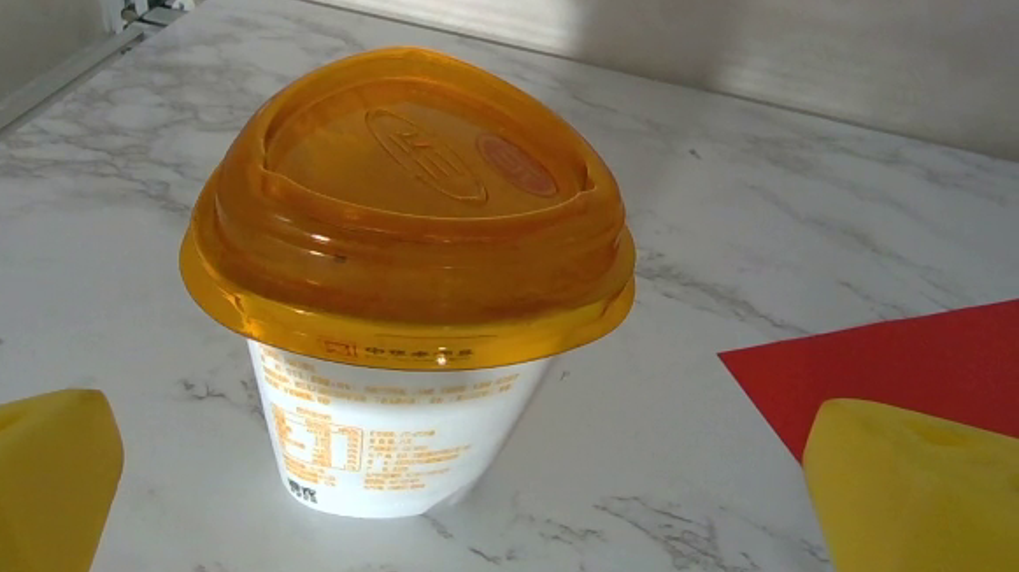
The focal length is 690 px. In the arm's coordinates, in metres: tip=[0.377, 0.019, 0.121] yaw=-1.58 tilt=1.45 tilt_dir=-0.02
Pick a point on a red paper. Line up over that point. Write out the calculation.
Red paper: pixel (946, 365)
Going straight down, the gripper lands: below the image
Gap right in the image ≈ 0.223 m
Gap up in the image ≈ 0.140 m
Image right, in the arm's axes = (cos(yaw), sin(yaw)) = (cos(-1.58), sin(-1.58)) = (-0.009, -1.000)
Image up, in the arm's axes = (-sin(yaw), cos(yaw)) = (1.000, -0.009)
Move = gap right × image right + gap up × image up = 0.223 × (-0.009, -1.000) + 0.140 × (1.000, -0.009) = (0.138, -0.224) m
Goal = tip + move = (0.377, 0.019) + (0.138, -0.224) = (0.515, -0.205) m
Distance to move = √(0.138² + (-0.224)²) = 0.263 m
Lined up before moving (within 0.02 m)? 0.263 ≥ 0.02, so no
